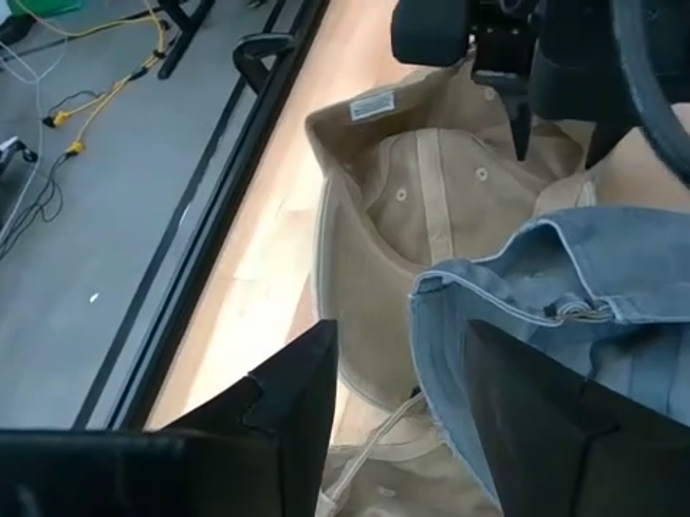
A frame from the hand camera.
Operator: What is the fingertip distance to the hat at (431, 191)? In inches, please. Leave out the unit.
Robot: 8.7
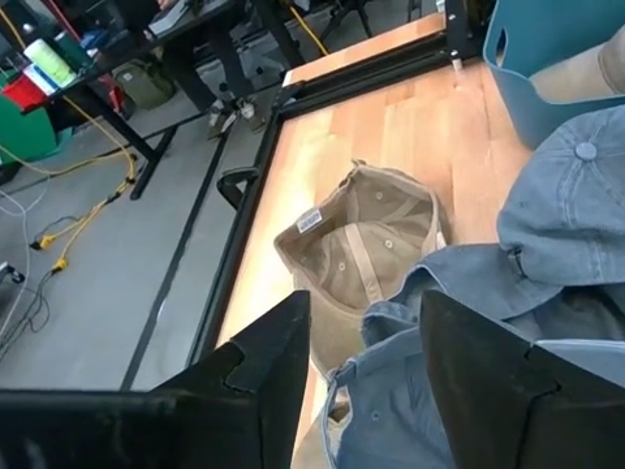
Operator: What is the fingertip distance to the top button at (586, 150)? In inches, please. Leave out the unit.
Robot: 12.7
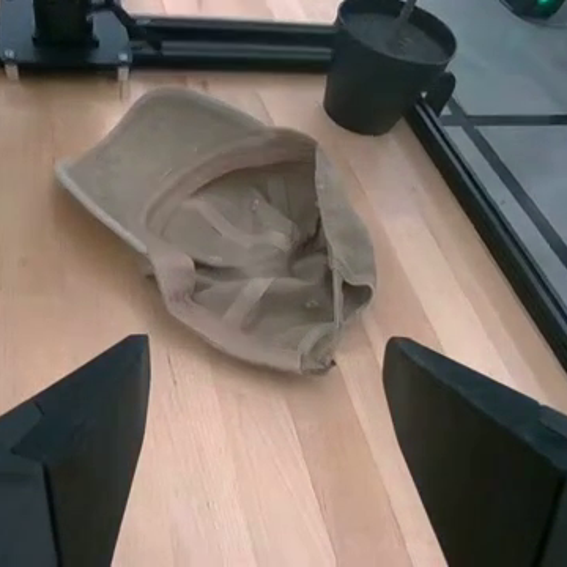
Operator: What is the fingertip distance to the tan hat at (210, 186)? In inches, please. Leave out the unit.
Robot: 13.8
